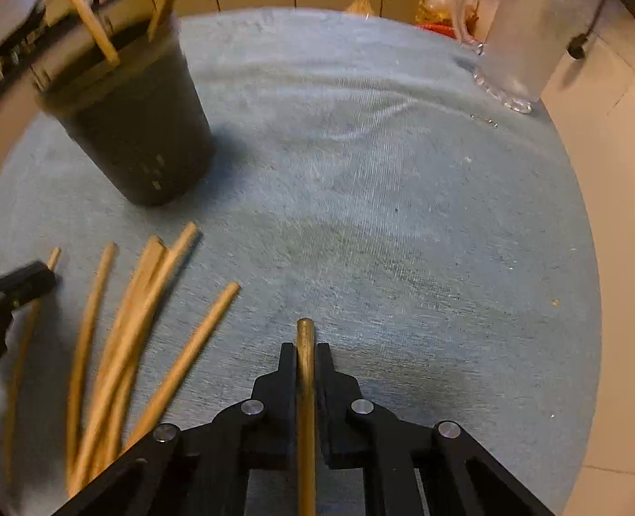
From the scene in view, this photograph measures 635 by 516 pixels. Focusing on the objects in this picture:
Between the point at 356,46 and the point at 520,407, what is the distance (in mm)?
334

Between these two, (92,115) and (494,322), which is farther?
(494,322)

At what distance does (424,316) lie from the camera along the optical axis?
13.3 centimetres

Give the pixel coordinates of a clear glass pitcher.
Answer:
(517, 48)

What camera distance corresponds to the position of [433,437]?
6.3cm

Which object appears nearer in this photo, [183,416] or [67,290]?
[183,416]

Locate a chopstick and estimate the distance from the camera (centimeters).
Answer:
[306, 335], 12.5 centimeters

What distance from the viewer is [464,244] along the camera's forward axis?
148mm

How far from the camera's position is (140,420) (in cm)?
10.7

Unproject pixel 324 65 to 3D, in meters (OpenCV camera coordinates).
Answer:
(0.009, -0.175, 0.212)

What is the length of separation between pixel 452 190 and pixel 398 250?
0.201 ft

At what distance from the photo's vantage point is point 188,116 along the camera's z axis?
0.410ft

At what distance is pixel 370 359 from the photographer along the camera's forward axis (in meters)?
0.125

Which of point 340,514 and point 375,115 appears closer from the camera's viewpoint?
point 340,514

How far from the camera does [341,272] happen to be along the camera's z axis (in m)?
0.141

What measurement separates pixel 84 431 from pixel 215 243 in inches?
5.74

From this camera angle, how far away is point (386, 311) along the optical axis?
0.439ft

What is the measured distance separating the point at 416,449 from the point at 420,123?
0.664 ft

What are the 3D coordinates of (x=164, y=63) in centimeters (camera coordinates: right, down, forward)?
(-6.5, -8.8, 8.9)
